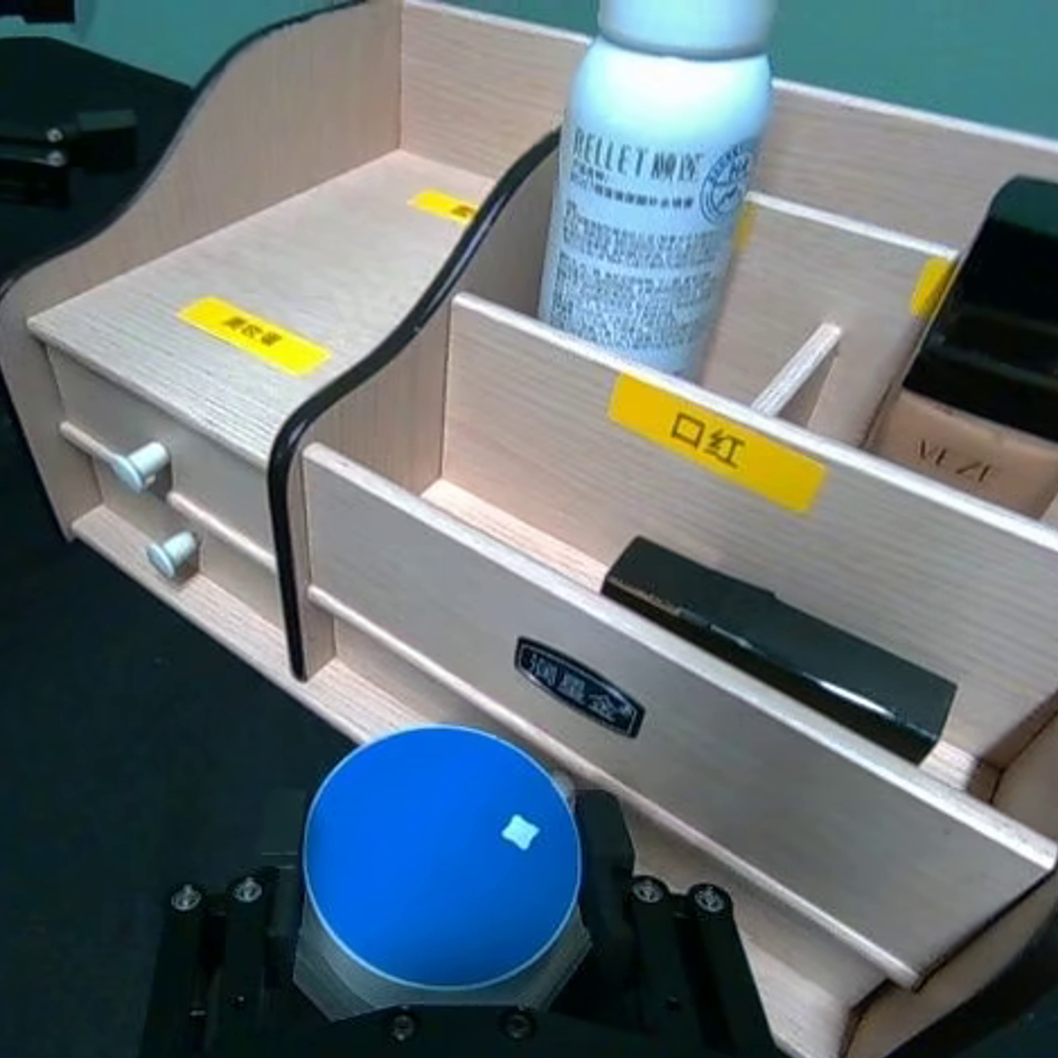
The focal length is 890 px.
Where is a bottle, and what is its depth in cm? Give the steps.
Pixel: (668, 107)
Opposite edges: (561, 144), (745, 192)
Apparent span = √((745 - 561)² + (192 - 144)²) = 190 px
Real span ≈ 4.2 cm
Depth = focal length × real span / apparent span = 890 × 4.2 / 190 = 19.7 cm
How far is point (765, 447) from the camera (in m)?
0.193
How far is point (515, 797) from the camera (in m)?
0.163
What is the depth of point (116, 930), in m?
0.219
